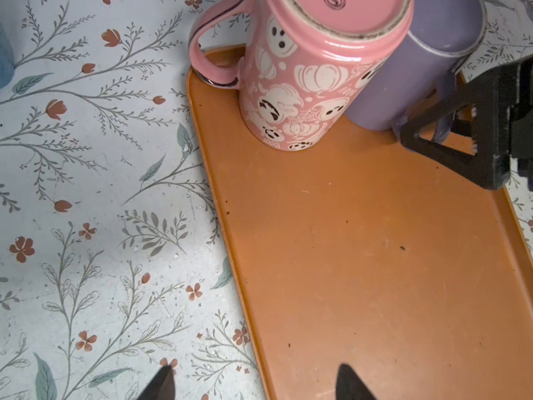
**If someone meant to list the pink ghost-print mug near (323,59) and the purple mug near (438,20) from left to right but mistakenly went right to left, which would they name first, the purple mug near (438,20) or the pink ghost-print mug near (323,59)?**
The purple mug.

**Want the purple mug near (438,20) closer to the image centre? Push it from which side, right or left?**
Right.

